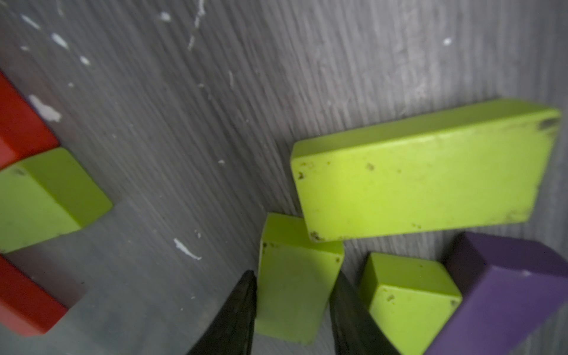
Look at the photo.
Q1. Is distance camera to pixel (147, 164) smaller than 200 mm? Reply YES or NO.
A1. YES.

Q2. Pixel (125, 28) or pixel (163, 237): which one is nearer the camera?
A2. Pixel (125, 28).

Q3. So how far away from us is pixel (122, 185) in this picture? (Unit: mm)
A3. 87 mm.

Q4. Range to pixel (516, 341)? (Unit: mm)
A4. 76 mm.

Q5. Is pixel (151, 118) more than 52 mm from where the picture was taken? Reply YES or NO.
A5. YES.

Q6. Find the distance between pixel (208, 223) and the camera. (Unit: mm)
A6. 90 mm.

